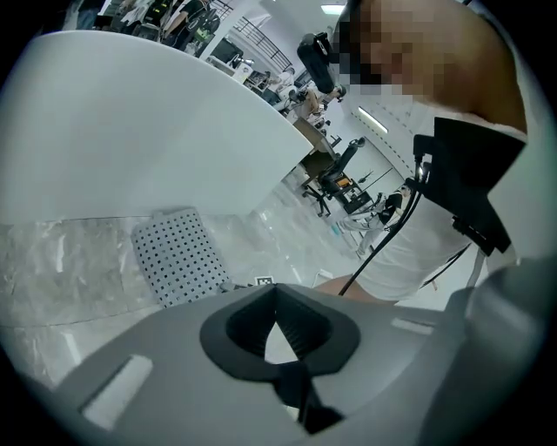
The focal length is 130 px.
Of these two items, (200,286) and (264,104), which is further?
(200,286)

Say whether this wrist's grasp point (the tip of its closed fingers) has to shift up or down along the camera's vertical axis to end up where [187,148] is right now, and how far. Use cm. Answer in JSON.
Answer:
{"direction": "up", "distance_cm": 26.9}

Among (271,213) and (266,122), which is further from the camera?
(271,213)

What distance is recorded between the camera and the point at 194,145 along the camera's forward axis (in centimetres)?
31.2

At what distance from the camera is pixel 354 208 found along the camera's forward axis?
4.335m

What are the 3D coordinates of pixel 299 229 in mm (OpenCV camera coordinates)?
(206, 69, 1222)

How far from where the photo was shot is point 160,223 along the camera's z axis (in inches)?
16.23

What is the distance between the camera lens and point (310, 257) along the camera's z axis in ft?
3.511

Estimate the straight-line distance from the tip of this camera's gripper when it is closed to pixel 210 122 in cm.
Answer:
41.0

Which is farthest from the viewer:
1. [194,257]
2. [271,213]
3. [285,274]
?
[271,213]

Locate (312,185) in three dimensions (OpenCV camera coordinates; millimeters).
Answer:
(634, -676, 2294)

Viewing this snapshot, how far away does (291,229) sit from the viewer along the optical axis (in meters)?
1.117

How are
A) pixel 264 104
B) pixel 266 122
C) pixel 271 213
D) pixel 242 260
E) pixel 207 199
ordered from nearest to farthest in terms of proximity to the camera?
pixel 264 104 → pixel 266 122 → pixel 207 199 → pixel 242 260 → pixel 271 213

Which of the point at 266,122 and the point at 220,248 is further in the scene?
the point at 220,248

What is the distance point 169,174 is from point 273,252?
680mm

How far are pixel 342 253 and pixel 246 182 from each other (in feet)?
5.289

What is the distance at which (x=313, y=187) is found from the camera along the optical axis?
7.322ft

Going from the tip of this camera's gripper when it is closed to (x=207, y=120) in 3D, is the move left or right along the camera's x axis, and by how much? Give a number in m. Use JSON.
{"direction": "left", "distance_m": 0.194}

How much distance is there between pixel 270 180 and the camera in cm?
67.4

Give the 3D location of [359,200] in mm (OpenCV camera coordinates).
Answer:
(2911, -764, 4203)

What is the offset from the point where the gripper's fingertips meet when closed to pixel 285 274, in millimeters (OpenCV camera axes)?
(41, 273, 671)

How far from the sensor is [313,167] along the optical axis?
201.1 cm

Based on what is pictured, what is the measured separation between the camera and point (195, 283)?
401mm

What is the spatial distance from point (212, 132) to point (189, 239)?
1.303 ft

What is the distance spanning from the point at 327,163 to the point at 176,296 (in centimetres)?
222.2

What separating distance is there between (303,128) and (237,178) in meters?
1.367

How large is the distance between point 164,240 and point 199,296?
0.241m
